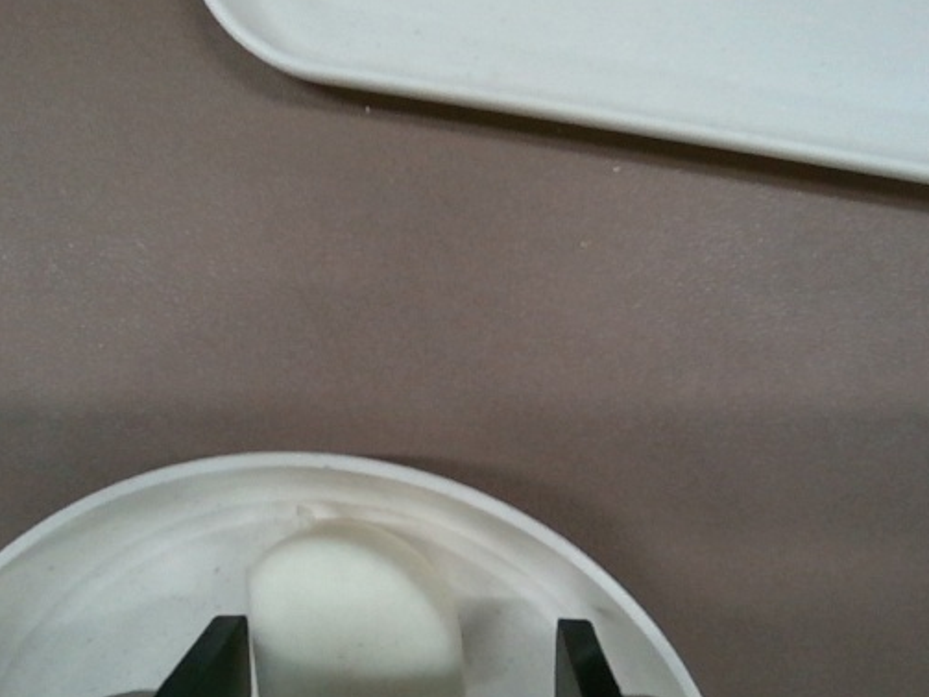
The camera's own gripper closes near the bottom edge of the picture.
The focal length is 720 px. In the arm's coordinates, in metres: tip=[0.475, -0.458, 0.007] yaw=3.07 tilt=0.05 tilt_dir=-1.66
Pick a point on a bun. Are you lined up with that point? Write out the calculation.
Bun: pixel (355, 666)
Going straight down, the gripper lands at: (400, 676)
Gap right in the picture: about -0.007 m
Gap up in the picture: about 0.014 m
Picture right, in the arm's axes = (cos(yaw), sin(yaw)) = (cos(3.07), sin(3.07)) = (-0.997, 0.072)
Picture up, in the arm's axes = (-sin(yaw), cos(yaw)) = (-0.072, -0.997)
Move = gap right * picture right + gap up * picture up = -0.007 * (-0.997, 0.072) + 0.014 * (-0.072, -0.997) = (0.006, -0.014) m
New position = tip + move = (0.475, -0.458) + (0.006, -0.014) = (0.481, -0.472) m
Length of the move = sqrt(0.006^2 + (-0.014)^2) = 0.015 m
Lined up (within 0.02 m)? 0.015 < 0.02, so yes
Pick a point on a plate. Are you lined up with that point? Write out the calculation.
Plate: pixel (108, 555)
Going straight down, the gripper lands at: (400, 676)
Gap right in the picture: about -0.068 m
Gap up in the picture: about 0.028 m
Picture right, in the arm's axes = (cos(yaw), sin(yaw)) = (cos(3.07), sin(3.07)) = (-0.997, 0.072)
Picture up, in the arm's axes = (-sin(yaw), cos(yaw)) = (-0.072, -0.997)
Move = gap right * picture right + gap up * picture up = -0.068 * (-0.997, 0.072) + 0.028 * (-0.072, -0.997) = (0.066, -0.033) m
New position = tip + move = (0.475, -0.458) + (0.066, -0.033) = (0.541, -0.491) m
Length of the move = sqrt(0.066^2 + (-0.033)^2) = 0.074 m
Lined up (within 0.02 m)? 0.074 >= 0.02, so no
